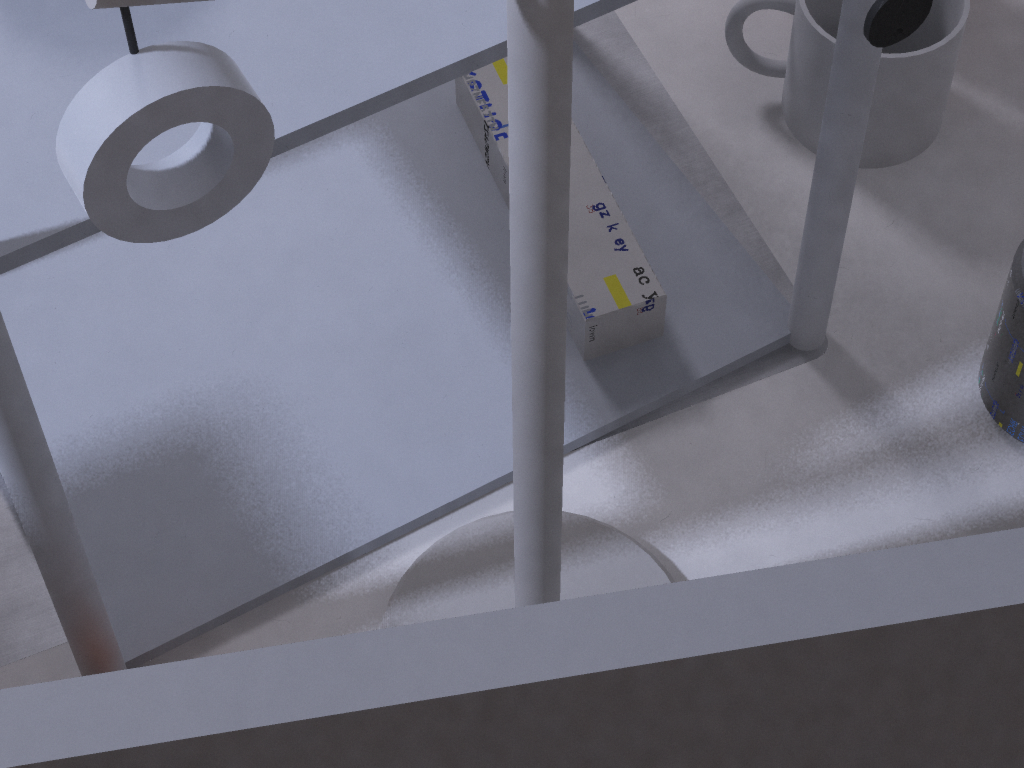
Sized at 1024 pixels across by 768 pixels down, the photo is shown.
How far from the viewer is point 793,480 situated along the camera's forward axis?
104.1 centimetres

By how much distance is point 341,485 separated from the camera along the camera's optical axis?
103.1 cm

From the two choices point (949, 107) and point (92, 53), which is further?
point (949, 107)

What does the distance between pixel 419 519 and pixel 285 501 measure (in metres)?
0.067

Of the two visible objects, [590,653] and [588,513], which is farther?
[588,513]

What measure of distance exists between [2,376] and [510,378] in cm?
35.9

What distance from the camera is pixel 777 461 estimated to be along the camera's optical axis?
1.048 meters

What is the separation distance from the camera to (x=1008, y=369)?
1.019m

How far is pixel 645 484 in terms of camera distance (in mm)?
1041

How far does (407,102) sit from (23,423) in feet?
1.456

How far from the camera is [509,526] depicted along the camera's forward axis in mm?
1011

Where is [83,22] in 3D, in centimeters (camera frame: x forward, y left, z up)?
(79.1, 16.3, 13.8)

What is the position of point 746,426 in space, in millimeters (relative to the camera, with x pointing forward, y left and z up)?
(1060, -120, -22)

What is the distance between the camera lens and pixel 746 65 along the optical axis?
3.830ft

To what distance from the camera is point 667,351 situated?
1.076 metres

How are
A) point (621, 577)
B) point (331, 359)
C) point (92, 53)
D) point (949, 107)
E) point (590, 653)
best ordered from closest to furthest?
point (590, 653) → point (92, 53) → point (621, 577) → point (331, 359) → point (949, 107)

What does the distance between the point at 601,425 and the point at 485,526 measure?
0.085 metres
